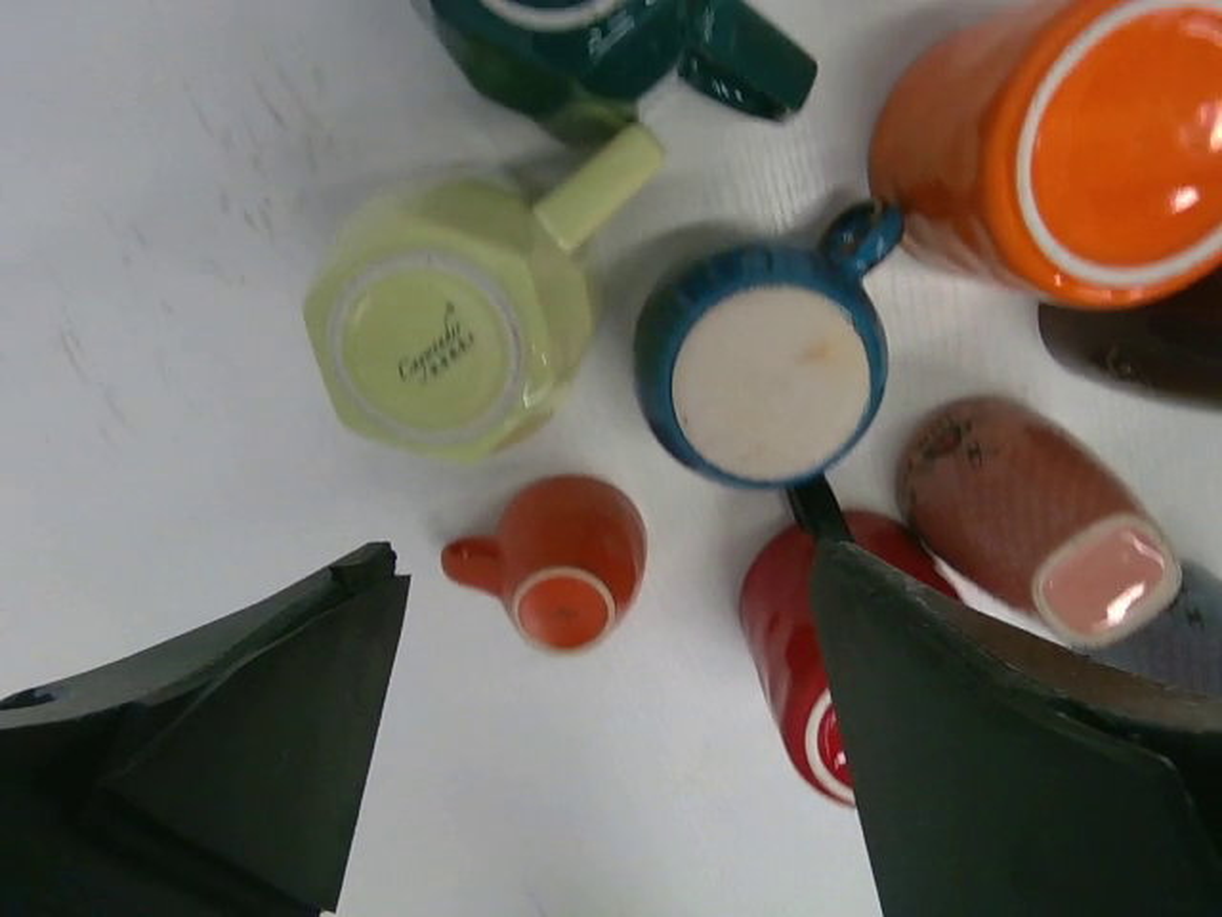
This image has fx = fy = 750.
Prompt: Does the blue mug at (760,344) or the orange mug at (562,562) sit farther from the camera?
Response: The orange mug.

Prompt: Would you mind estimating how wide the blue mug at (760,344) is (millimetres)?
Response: About 78 millimetres.

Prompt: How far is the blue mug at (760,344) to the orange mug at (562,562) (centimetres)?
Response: About 10 centimetres.

